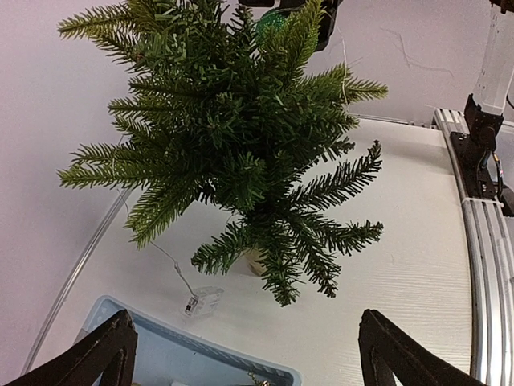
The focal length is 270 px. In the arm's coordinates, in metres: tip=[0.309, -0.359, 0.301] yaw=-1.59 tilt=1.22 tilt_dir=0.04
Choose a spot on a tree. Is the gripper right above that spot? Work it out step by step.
Tree: pixel (226, 124)
Where the gripper would land: (283, 376)
Gap right in the image ≈ -0.010 m
Gap up in the image ≈ 0.106 m
Image right, in the arm's axes = (cos(yaw), sin(yaw)) = (cos(-1.59), sin(-1.59)) = (-0.019, -1.000)
Image up, in the arm's axes = (-sin(yaw), cos(yaw)) = (1.000, -0.019)
Move = gap right × image right + gap up × image up = -0.010 × (-0.019, -1.000) + 0.106 × (1.000, -0.019) = (0.106, 0.008) m
Goal = tip + move = (0.309, -0.359) + (0.106, 0.008) = (0.415, -0.351) m
Distance to move = √(0.106² + 0.008²) = 0.106 m
Lined up (within 0.02 m)? 0.106 ≥ 0.02, so no
